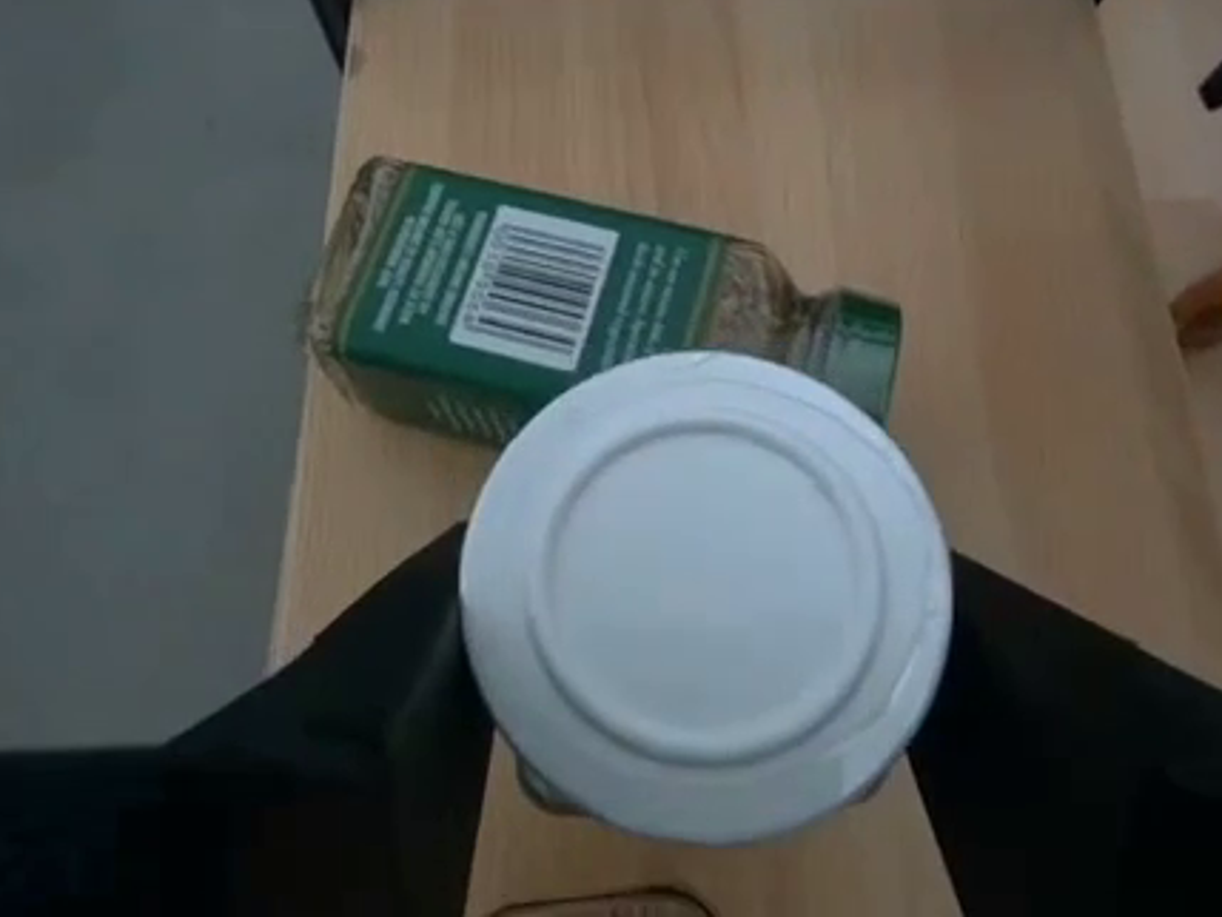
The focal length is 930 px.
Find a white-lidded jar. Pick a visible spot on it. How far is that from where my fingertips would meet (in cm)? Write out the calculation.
Where the fingertips would meet: at (706, 573), depth ≈ 11.0 cm
White-lidded jar: at (707, 562), depth ≈ 8.1 cm
Ahead = object depth - fingertip depth = 8.1 - 11.0 = -2.9 cm
Right of the fingertips ≈ -0.3 cm
Down from the fingertips ≈ -0.6 cm
Total distance = √(ahead² + right² + down²) = √((-2.9)² + (-0.3)² + (-0.6)²) = 3.0 cm
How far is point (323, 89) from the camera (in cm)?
136.4
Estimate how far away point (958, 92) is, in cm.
23.0
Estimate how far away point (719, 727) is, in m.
0.076
